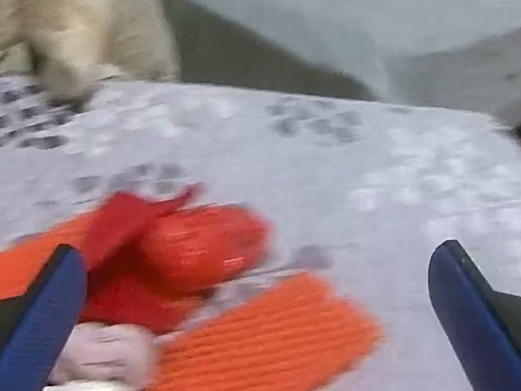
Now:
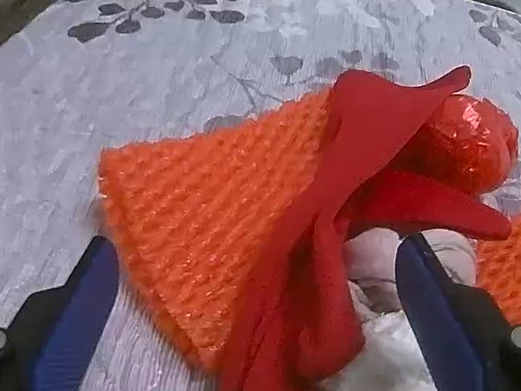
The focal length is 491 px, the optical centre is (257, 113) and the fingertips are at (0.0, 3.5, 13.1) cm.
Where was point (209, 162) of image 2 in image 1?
[10, 270]
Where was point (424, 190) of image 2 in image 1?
[125, 293]
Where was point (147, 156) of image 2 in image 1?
out of view
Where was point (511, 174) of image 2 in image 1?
[253, 265]
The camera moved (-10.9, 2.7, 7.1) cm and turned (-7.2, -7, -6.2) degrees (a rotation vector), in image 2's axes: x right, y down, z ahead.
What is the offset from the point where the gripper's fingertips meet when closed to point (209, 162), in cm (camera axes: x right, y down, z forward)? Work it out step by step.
In image 1: (10, 270)
Lens distortion: too large to triangulate
Depth by eye ≈ 19.6 cm
Right of the camera = (x - centre x) × depth / focal length = (209 - 257) × 19.6 / 491 = -1.9 cm
Down from the camera = (y - centre y) × depth / focal length = (162 - 113) × 19.6 / 491 = 2.0 cm
Offset = (right, down, depth) - fingertips = (-1.9, 2.0, 19.6) - (0.0, 3.5, 13.1) = (-1.9, -1.5, 6.5) cm
Would the fingertips close on that exact spot? no
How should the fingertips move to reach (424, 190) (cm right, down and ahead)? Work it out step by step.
In image 1: (125, 293)
Lens distortion: too large to triangulate
Depth by eye ≈ 17.9 cm
Right of the camera ≈ 6.4 cm
Down from the camera ≈ 3.0 cm
Offset = (right, down, depth) - fingertips = (6.4, 3.0, 17.9) - (0.0, 3.5, 13.1) = (6.4, -0.5, 4.8) cm
Would the fingertips close on that exact spot? no
